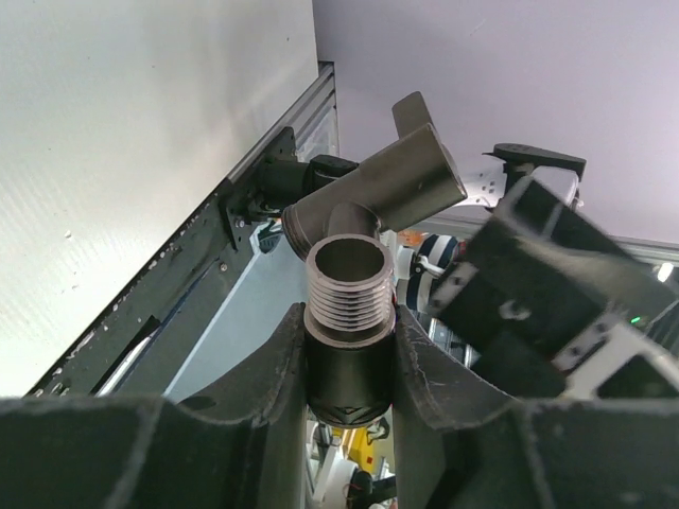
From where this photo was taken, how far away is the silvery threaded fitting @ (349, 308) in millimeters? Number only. 111
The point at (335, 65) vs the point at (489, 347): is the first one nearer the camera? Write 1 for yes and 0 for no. 0
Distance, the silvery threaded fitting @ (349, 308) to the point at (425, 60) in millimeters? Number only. 718
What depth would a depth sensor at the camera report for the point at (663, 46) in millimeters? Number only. 627
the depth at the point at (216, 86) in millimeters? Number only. 467
